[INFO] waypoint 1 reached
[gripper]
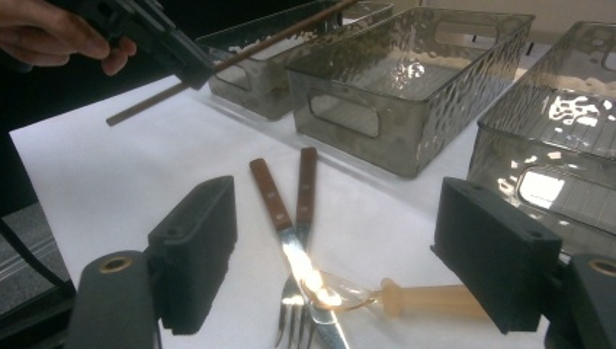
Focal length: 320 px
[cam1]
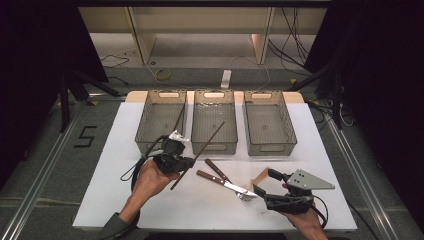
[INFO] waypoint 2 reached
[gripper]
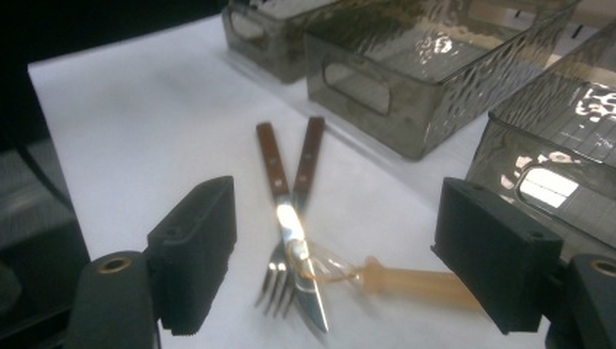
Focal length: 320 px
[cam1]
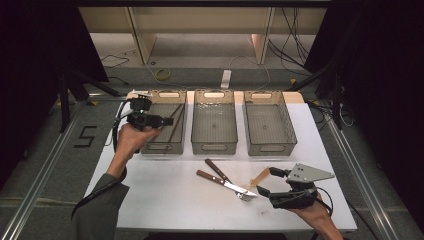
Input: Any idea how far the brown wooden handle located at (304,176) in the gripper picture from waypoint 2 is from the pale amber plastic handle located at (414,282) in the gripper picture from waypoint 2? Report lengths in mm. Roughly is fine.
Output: 116 millimetres
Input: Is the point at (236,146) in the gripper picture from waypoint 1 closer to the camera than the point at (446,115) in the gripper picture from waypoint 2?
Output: No
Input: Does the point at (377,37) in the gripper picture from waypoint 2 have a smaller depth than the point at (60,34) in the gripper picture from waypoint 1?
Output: No
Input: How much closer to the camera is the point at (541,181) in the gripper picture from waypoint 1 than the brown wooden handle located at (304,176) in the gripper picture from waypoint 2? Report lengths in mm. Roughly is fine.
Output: 67 millimetres
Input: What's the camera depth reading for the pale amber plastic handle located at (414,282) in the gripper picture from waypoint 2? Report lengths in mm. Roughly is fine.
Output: 186 millimetres
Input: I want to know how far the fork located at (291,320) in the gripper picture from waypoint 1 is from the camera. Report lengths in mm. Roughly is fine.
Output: 190 millimetres
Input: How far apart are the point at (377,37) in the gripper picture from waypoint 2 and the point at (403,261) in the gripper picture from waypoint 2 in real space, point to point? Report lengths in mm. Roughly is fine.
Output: 283 millimetres
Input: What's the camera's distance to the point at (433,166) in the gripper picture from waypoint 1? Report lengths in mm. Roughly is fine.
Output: 292 millimetres
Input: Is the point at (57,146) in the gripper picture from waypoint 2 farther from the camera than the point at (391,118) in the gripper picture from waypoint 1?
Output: Yes
